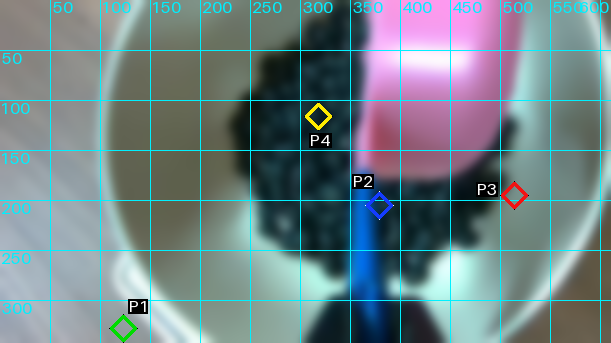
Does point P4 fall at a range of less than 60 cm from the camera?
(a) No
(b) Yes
b
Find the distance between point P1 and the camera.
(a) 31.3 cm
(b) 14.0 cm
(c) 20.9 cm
a
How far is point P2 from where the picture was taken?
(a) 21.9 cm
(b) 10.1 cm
a
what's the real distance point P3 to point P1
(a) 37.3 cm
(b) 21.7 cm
b
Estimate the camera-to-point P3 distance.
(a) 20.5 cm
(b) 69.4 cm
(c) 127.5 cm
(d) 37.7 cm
a
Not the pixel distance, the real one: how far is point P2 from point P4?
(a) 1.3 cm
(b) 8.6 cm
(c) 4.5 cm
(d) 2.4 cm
c
